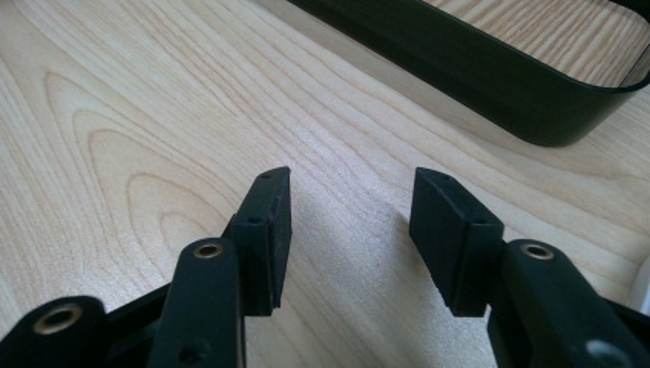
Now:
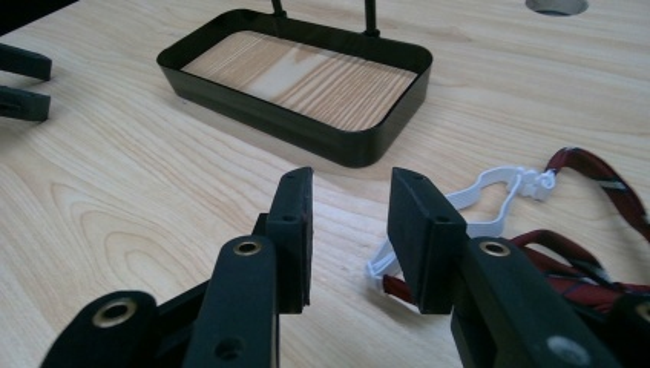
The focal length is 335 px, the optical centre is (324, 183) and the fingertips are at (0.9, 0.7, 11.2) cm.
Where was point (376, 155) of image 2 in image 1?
[576, 134]
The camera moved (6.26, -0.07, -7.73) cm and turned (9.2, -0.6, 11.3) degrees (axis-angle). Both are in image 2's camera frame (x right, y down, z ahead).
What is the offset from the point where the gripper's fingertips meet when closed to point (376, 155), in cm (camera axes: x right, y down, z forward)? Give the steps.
In image 1: (576, 134)
Lens distortion: small
Without the rotation = (576, 134) rotated by (-9.2, 0.6, -11.3) degrees = (567, 140)
Shift in x = 567 - 376 = 191 px
Pixels from centre = 567 - 324 = 243 px
Depth = (focal length * move right - pixels from centre * move ahead) / shift = (335 * 6.26 - 243 * (-7.73)) / 191 = (2097.1 - (-1878.39)) / 191 = 3975.49 / 191 = 20.8 cm
Right of the camera = (x - centre x) * depth / focal length = (376 - 324) * 20.8 / 335 = 3.2 cm
Down from the camera = (y - centre y) * depth / focal length = (155 - 183) * 20.8 / 335 = -1.7 cm
Offset = (right, down, depth) - fingertips = (3.2, -1.7, 20.8) - (0.9, 0.7, 11.2) = (2.3, -2.4, 9.6) cm
Between the fingers? no
